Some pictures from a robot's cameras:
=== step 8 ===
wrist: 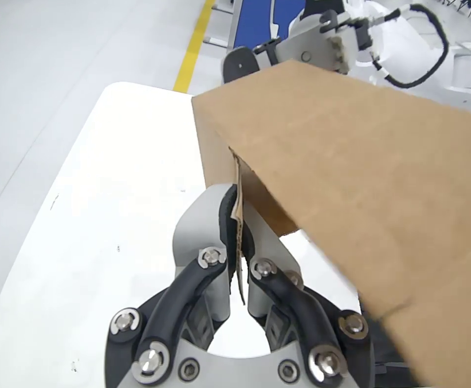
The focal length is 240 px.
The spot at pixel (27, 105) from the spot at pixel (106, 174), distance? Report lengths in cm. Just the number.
143.9
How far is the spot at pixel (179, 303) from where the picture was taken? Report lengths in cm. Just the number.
7.2
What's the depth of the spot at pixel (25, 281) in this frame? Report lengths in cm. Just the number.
33.0
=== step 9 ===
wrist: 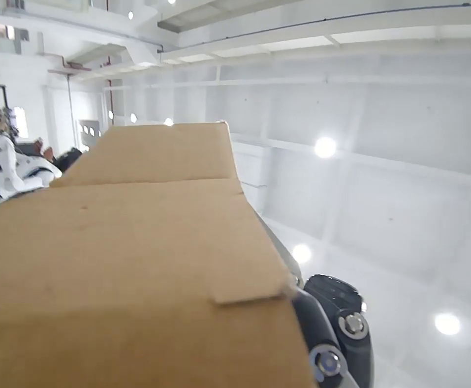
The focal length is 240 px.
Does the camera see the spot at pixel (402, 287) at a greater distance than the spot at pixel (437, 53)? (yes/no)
Yes
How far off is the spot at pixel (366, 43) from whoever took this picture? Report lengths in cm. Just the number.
362.4
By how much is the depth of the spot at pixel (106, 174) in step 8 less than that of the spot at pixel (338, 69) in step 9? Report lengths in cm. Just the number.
366.2
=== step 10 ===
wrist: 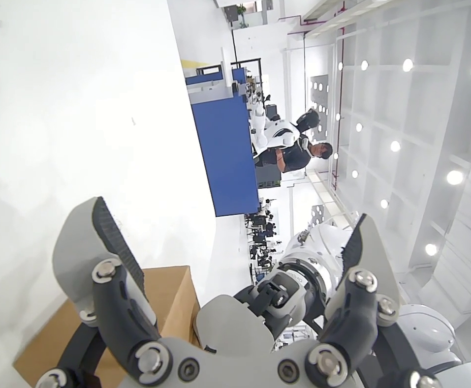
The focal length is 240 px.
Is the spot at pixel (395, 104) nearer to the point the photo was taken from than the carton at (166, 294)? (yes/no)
No
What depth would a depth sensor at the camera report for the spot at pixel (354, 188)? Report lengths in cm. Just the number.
716.2
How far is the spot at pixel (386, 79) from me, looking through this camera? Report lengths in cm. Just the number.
544.8
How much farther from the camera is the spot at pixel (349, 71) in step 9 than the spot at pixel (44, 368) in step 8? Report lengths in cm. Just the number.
372.1
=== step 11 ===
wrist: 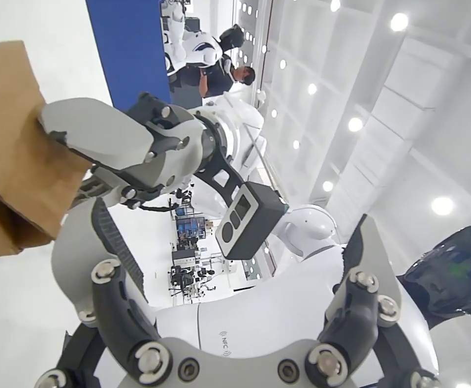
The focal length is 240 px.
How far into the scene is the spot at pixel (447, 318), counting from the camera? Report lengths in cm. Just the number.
47.2
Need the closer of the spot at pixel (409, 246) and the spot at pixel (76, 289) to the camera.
spot at pixel (76, 289)
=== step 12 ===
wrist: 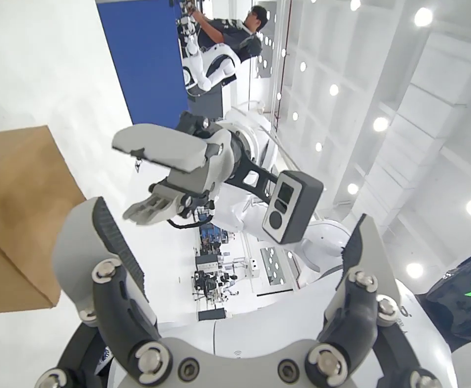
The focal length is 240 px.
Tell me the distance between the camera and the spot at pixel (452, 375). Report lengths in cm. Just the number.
35.5
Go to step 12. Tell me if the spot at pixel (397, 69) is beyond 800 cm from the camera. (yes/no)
No
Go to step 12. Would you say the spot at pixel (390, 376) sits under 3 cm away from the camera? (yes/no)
No
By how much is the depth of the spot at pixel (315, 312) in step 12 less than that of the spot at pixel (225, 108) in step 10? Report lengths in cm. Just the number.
61.5
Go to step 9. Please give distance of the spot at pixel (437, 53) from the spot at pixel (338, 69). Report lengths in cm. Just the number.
146.6
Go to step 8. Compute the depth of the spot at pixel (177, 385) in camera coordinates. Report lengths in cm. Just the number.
5.3
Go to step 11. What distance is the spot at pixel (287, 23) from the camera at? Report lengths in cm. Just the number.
653.4
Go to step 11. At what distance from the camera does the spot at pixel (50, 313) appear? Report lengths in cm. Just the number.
24.1
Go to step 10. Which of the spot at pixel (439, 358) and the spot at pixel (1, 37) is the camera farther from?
spot at pixel (439, 358)
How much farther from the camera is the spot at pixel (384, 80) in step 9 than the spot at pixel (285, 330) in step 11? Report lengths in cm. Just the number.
325.6
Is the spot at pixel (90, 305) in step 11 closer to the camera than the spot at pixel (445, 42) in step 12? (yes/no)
Yes
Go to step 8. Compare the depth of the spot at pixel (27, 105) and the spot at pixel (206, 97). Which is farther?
spot at pixel (27, 105)
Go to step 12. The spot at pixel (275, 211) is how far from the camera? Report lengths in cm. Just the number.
22.9
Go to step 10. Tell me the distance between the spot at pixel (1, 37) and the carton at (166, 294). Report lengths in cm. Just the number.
18.4
